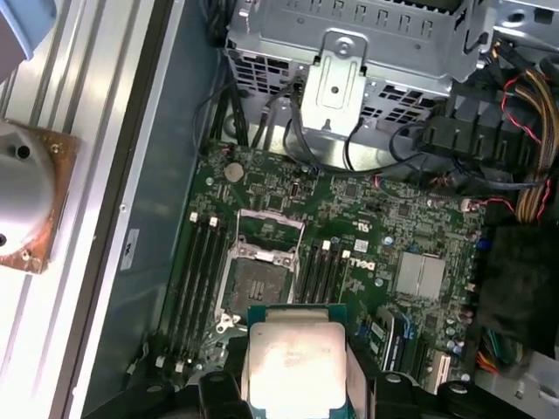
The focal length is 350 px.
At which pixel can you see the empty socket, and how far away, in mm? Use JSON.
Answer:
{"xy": [258, 266], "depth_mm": 355}

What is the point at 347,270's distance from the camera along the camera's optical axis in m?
0.357

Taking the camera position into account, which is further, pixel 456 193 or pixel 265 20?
pixel 456 193

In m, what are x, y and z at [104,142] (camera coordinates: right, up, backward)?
(-0.196, 0.080, -0.390)

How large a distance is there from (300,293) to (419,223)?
0.144 meters

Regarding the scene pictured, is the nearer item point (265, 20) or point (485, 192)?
point (265, 20)

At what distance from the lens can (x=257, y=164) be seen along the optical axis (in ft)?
1.196

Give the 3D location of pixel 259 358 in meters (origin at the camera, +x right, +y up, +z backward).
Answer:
(-0.008, -0.064, -0.151)

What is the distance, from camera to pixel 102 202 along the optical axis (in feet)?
0.694

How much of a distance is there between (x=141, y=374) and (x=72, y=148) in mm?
251

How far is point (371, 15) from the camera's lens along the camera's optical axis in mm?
287

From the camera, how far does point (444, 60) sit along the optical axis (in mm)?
283

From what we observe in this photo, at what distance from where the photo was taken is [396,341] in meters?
0.286

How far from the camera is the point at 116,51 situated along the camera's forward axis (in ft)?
1.302

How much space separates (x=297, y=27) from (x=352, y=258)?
22.3cm

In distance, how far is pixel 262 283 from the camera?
35.5 cm

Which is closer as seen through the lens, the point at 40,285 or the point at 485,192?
the point at 485,192

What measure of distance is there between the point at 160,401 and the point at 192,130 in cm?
26.8
